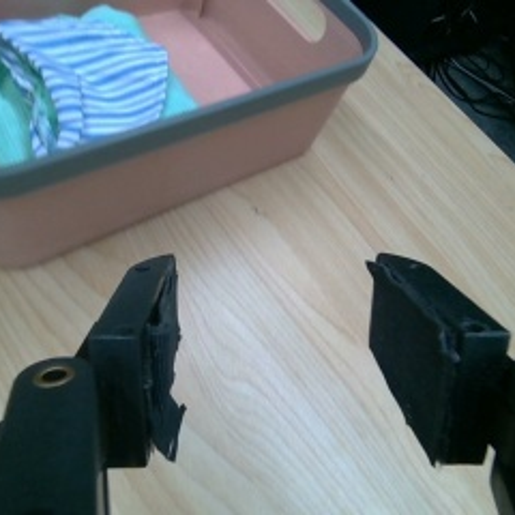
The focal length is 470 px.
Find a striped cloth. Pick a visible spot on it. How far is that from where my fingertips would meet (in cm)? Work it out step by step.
Where the fingertips would meet: at (272, 284), depth ≈ 11.2 cm
Striped cloth: at (89, 71), depth ≈ 29.4 cm
Ahead = object depth − fingertip depth = 29.4 − 11.2 = 18.2 cm
Right of the fingertips ≈ -10.1 cm
Down from the fingertips ≈ -12.4 cm
Total distance = √(ahead² + right² + down²) = √(18.2² + (-10.1)² + (-12.4)²) = 24.2 cm
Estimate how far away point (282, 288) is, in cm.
28.6
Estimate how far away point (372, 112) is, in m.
0.394
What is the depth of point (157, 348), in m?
0.077
